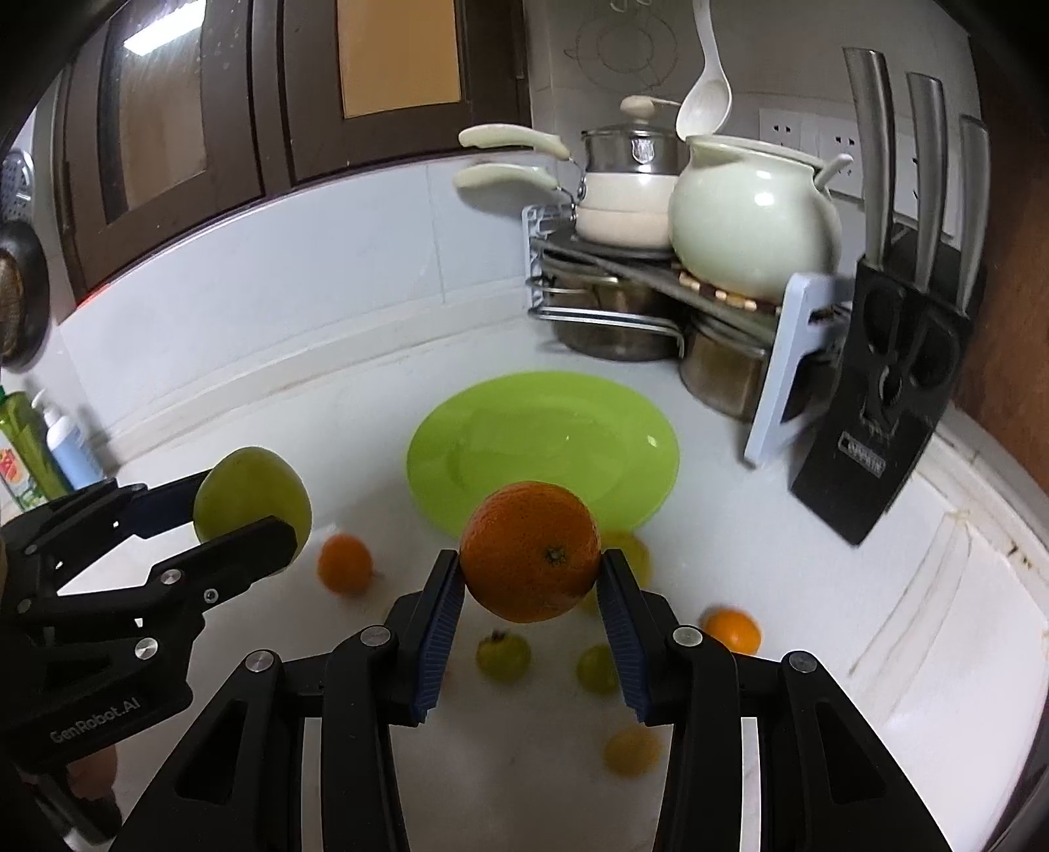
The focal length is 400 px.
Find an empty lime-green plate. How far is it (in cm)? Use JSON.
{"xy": [545, 453], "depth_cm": 34.3}
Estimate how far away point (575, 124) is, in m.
0.43
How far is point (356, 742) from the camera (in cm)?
4.8
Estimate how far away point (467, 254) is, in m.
0.51
